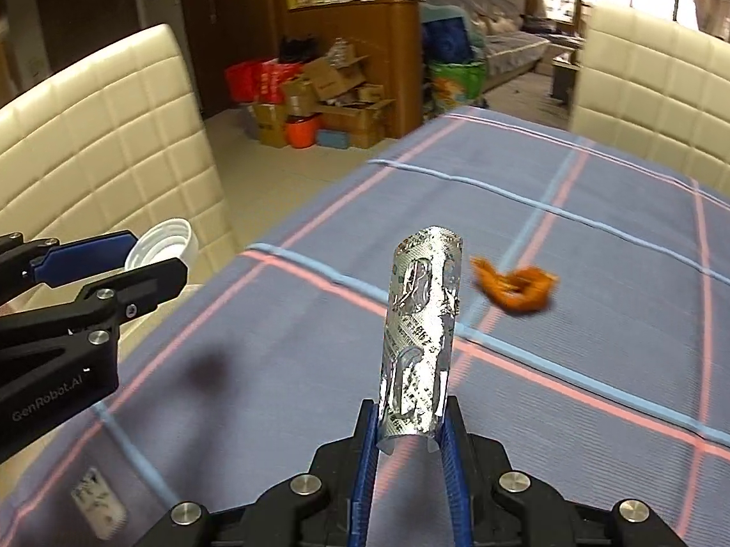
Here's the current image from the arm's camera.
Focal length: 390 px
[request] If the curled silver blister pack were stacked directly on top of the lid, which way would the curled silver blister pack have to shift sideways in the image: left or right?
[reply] left
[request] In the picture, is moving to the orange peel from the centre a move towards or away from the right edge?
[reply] towards
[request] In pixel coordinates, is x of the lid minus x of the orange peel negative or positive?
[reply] negative
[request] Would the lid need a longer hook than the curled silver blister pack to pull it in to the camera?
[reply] yes
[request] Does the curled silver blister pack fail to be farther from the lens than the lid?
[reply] yes
